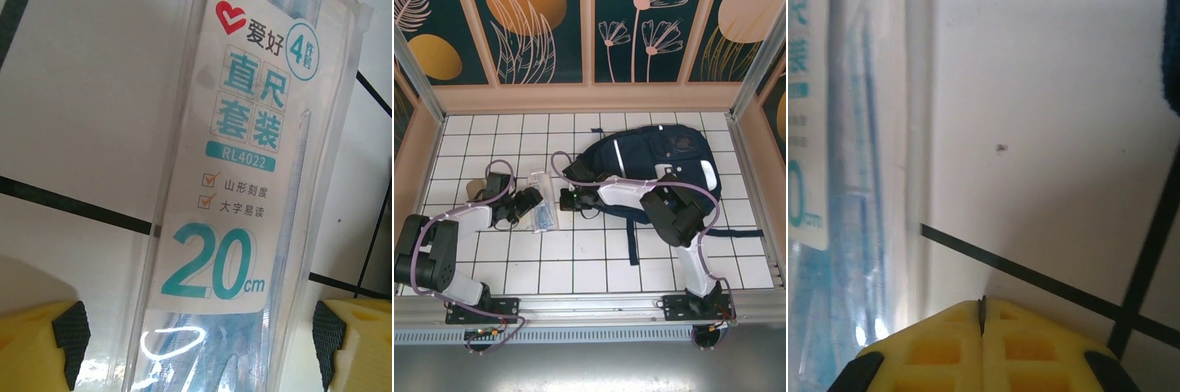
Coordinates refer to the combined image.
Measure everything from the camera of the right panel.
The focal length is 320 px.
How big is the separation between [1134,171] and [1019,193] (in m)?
0.028

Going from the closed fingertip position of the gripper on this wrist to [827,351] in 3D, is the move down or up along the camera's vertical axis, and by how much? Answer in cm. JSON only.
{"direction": "down", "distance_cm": 3.2}

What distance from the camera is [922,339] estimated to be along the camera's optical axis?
6.9 centimetres

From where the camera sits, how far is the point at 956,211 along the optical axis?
9.6 centimetres

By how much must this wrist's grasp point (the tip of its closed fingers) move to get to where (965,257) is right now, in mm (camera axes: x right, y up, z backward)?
(-5, 17, -4)

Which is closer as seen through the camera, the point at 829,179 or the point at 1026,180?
the point at 1026,180

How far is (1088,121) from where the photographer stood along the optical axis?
0.248 ft

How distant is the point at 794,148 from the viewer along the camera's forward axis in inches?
5.13

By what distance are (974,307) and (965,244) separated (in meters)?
0.019

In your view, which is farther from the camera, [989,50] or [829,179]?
[829,179]

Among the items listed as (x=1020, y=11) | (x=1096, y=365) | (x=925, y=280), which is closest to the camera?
(x=1096, y=365)

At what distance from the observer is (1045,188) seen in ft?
0.270

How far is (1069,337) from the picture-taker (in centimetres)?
6.8

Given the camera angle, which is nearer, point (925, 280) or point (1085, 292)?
point (1085, 292)

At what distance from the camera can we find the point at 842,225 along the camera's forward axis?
12.1cm

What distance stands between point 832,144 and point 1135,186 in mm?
103

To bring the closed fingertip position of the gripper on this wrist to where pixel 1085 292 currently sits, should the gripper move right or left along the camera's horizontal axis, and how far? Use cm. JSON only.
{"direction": "right", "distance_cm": 2.6}

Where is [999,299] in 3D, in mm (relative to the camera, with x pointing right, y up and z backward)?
(4, -30, -93)

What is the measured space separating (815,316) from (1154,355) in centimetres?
12.9

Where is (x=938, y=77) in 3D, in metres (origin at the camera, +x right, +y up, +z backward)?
(-0.013, 0.035, -0.094)

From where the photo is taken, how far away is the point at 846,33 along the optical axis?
0.109 metres

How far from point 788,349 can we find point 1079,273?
0.148 m

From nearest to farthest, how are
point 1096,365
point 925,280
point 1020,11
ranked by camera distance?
point 1096,365 → point 1020,11 → point 925,280

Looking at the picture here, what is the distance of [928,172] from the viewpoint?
9.9cm

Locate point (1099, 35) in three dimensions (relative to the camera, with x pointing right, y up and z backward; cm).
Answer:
(2.6, 3.6, -7.2)

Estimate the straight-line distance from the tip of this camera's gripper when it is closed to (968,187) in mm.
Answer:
38
